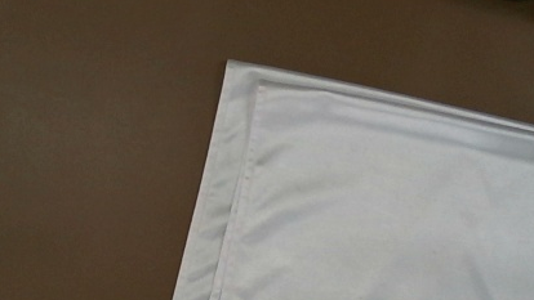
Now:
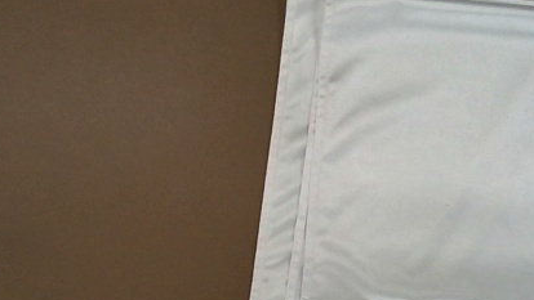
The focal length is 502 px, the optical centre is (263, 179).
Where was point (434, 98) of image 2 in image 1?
[356, 191]
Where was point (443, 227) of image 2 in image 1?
out of view
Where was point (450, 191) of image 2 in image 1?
[365, 284]
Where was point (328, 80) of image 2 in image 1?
[255, 163]
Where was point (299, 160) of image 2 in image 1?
[219, 238]
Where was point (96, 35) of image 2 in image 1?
[36, 95]
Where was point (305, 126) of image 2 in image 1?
[228, 205]
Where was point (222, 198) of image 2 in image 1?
[139, 267]
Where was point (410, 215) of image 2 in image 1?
out of view
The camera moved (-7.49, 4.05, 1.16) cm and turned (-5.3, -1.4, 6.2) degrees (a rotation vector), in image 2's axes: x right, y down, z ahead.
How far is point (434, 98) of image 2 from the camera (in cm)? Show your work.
In image 1: (356, 191)
Lens distortion: small
Corrected for the turn = (356, 191) rotated by (5.3, 1.4, -6.2) degrees = (367, 134)
Shift in x = 367 - 434 = -67 px
Pixels from centre = 367 - 263 = 104 px
Depth = (focal length × move right - pixels from centre × move ahead) / shift = (502 × (-7.49) - 104 × 1.16) / (-67) = (-3759.98 - 120.64) / (-67) = -3880.62 / (-67) = 57.9 cm
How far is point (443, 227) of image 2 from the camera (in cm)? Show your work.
In image 1: out of view, so can't triangulate
Depth by eye ≈ 58.3 cm
